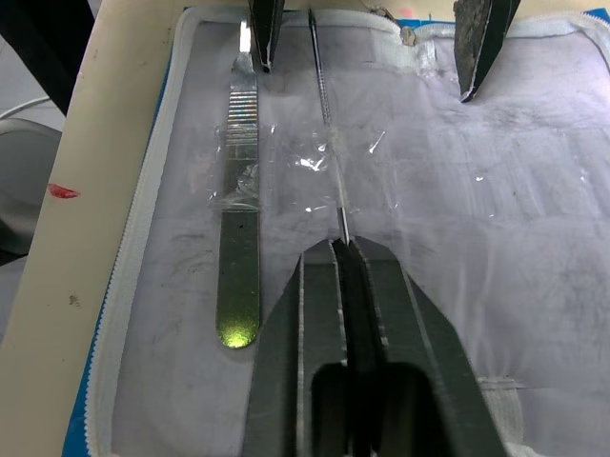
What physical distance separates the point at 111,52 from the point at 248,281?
0.119m

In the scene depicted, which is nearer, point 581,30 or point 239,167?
point 239,167

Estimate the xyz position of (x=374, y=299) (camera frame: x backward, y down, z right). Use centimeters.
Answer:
(-6.9, 1.4, 1.3)

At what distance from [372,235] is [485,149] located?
5.3 centimetres

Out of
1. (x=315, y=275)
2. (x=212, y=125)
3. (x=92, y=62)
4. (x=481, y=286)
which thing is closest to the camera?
(x=315, y=275)

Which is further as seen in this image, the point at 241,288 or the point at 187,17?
the point at 187,17

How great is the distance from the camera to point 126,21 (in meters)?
0.161

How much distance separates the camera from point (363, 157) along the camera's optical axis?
0.123 m

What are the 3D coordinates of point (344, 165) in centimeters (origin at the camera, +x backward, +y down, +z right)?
(-12.1, -2.0, 1.3)

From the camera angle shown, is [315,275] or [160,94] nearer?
[315,275]

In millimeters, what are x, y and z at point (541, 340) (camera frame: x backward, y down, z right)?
(-98, 30, 63)

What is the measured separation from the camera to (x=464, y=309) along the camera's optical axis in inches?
3.98

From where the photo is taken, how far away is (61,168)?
126 millimetres

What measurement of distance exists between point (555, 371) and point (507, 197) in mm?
52

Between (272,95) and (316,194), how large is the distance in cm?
4.4

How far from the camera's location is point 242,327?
0.318 feet

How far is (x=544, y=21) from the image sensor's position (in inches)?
6.21

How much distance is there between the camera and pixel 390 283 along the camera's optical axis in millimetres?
76

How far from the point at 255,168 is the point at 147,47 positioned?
8.3 cm

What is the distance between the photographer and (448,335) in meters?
0.064

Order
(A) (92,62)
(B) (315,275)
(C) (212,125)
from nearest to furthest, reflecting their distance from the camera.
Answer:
(B) (315,275)
(C) (212,125)
(A) (92,62)

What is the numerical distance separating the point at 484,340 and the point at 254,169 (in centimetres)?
8.3

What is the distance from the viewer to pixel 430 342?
62mm
